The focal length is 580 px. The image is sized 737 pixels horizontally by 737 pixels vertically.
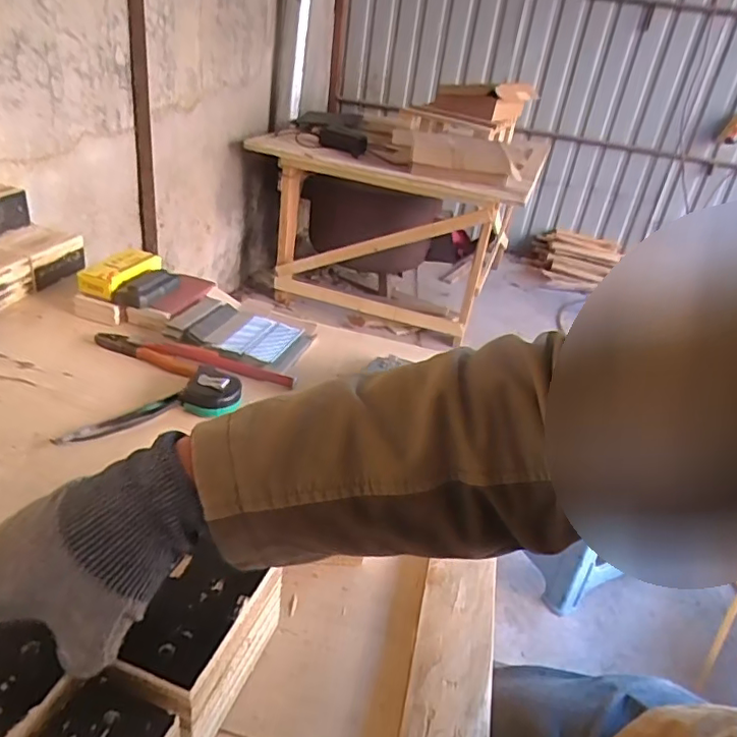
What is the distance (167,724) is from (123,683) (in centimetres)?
3.8

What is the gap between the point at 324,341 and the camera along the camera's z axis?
0.874 metres

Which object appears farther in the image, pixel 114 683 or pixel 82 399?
pixel 82 399

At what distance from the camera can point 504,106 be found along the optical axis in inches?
75.76

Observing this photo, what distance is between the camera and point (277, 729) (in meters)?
0.404

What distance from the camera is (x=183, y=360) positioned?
2.513ft

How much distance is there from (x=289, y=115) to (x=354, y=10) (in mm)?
444

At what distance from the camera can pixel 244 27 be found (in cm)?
161.9

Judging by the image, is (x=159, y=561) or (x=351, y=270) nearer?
(x=159, y=561)

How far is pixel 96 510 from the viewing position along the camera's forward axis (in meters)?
0.296

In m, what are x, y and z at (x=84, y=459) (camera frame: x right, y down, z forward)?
(-0.298, 0.096, 0.607)

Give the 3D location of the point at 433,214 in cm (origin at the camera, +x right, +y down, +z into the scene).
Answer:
(22.7, -54.1, 202.7)

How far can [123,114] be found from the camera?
4.324 ft

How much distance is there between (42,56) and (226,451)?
3.682 ft

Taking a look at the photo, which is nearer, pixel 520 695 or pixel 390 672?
pixel 390 672

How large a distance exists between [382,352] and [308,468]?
596 millimetres

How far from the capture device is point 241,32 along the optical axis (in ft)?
5.307

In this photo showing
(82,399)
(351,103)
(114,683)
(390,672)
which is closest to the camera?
(114,683)

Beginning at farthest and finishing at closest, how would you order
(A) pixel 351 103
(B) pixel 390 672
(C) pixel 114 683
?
(A) pixel 351 103, (B) pixel 390 672, (C) pixel 114 683

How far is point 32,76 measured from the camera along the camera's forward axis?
1069 millimetres

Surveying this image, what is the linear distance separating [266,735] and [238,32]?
1719 mm

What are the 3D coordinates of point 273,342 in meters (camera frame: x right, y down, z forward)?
(-0.136, -0.037, 0.824)

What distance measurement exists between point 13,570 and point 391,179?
162.8 cm
